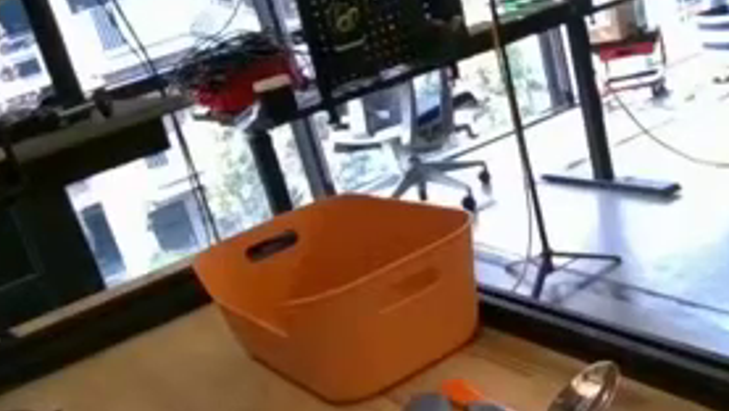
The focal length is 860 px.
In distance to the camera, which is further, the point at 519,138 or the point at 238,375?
the point at 519,138

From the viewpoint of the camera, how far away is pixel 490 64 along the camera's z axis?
156.53 inches

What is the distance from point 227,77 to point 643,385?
2.395m

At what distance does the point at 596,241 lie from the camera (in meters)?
3.037

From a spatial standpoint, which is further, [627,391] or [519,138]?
[519,138]

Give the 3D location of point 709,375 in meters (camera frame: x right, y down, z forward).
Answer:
(0.172, 0.085, 0.413)

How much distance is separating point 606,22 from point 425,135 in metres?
1.492

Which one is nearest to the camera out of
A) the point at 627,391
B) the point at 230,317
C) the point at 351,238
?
the point at 627,391

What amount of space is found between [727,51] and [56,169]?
4.523 m

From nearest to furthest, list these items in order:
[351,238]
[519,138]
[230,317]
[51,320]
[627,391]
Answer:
[627,391], [230,317], [351,238], [51,320], [519,138]

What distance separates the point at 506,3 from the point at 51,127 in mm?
2226

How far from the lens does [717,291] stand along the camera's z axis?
7.983 ft

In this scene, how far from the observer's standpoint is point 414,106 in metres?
3.763

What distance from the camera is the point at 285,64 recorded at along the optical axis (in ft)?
8.931

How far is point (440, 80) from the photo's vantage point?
12.411 ft

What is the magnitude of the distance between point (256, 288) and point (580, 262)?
2.380 metres

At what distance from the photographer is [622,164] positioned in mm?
3727

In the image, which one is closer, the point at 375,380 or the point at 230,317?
the point at 375,380

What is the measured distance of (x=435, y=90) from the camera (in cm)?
385.0

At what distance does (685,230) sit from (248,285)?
8.383ft

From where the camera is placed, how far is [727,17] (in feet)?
15.796

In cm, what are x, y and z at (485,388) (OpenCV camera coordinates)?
(7.2, 10.8, 49.4)

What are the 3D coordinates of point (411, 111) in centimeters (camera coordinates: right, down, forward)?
(21.1, -39.7, 375.8)
